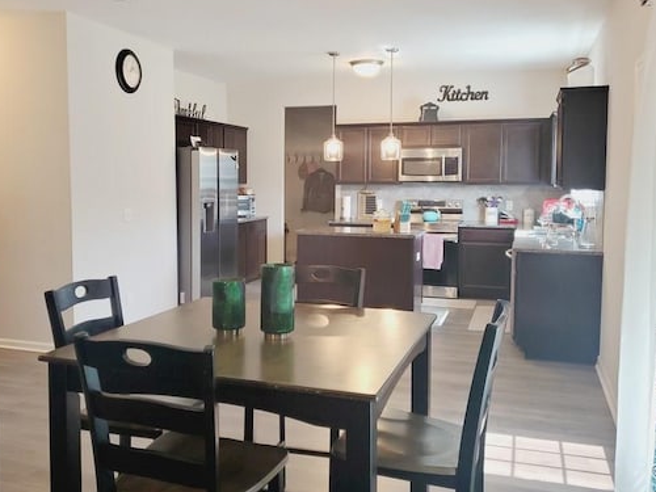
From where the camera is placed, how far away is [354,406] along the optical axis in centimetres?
174

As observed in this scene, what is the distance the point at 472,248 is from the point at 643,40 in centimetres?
403

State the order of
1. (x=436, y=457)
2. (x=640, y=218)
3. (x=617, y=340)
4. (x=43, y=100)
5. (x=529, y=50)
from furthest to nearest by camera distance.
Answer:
(x=529, y=50) → (x=43, y=100) → (x=617, y=340) → (x=640, y=218) → (x=436, y=457)

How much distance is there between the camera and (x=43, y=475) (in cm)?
298

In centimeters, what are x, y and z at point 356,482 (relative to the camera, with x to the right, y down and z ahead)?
(8, 64, 179)

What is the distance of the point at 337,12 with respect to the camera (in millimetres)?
4833

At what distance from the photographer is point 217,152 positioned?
6.66 metres

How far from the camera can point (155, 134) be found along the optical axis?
5934 millimetres

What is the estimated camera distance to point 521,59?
6.92 metres

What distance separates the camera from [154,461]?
1.75 meters

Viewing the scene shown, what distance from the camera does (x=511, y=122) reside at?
24.6 feet

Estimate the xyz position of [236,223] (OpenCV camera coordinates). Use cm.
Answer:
(-103, -25, 719)

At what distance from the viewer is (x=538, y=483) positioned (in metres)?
3.03

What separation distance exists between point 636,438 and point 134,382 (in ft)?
6.07

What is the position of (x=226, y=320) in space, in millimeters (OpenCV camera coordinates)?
(-366, 268, 2307)

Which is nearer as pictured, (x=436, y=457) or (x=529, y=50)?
(x=436, y=457)

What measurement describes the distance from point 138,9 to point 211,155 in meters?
2.05

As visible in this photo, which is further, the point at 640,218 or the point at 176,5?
the point at 176,5

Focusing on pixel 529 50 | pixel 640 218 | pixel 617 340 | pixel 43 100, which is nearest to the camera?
pixel 640 218

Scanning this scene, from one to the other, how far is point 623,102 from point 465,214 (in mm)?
4108

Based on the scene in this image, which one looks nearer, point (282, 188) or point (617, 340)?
point (617, 340)

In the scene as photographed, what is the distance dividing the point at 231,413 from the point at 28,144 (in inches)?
106

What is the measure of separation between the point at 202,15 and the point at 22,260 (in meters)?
2.37
